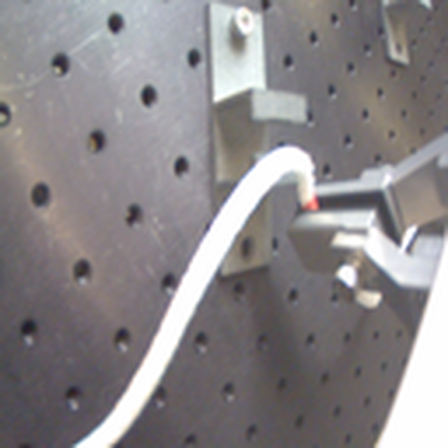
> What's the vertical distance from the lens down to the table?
Approx. 12 centimetres.
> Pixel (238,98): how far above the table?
Approx. 2 centimetres.
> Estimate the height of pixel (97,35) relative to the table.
Approx. 0 centimetres.
